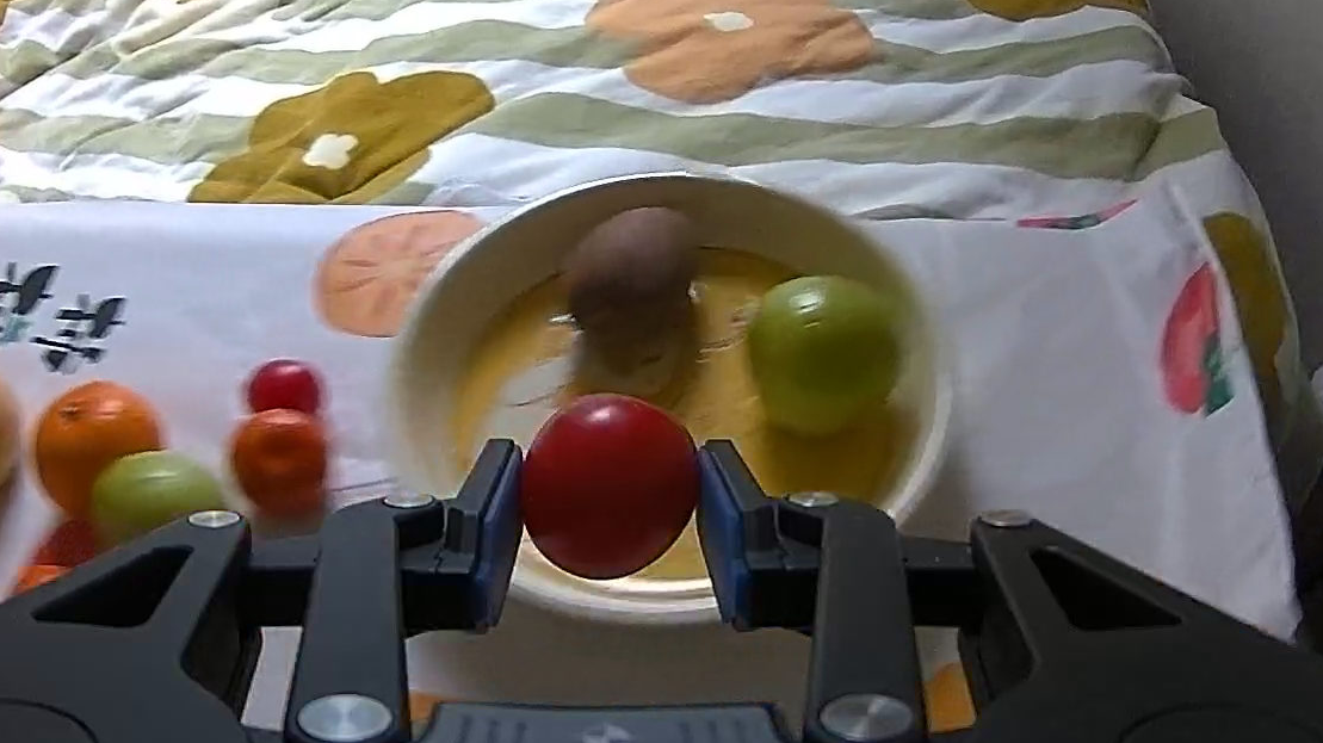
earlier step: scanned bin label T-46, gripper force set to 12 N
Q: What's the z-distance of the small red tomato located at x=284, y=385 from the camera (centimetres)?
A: ~33.0 cm
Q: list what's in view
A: A gripper holding a round item, a bowl with more round items in it, assorted fruit to the left, a printed white cloth and a patterned bedspread.
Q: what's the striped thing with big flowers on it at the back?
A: It's a bedspread or quilt with green and white stripes.
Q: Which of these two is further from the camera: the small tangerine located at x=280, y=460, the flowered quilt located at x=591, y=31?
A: The flowered quilt
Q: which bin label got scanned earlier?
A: T-46
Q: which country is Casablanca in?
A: Morocco
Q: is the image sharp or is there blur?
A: It's a bit soft, with visible motion blur on the bowl and the fruit.
